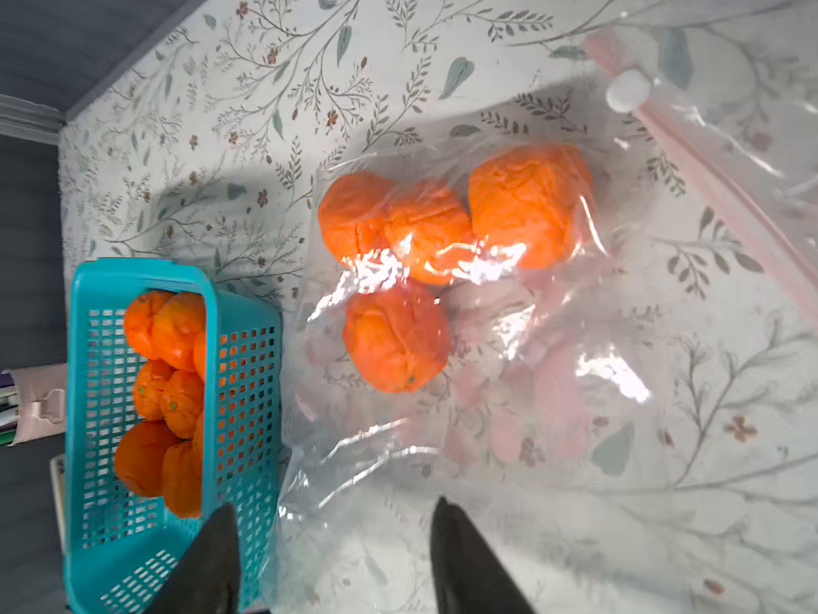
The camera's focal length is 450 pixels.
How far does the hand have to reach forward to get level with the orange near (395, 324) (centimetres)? That'd be 18.9 centimetres.
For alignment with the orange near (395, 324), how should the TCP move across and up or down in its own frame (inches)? It's 1.3 inches to the right and 2.8 inches down.
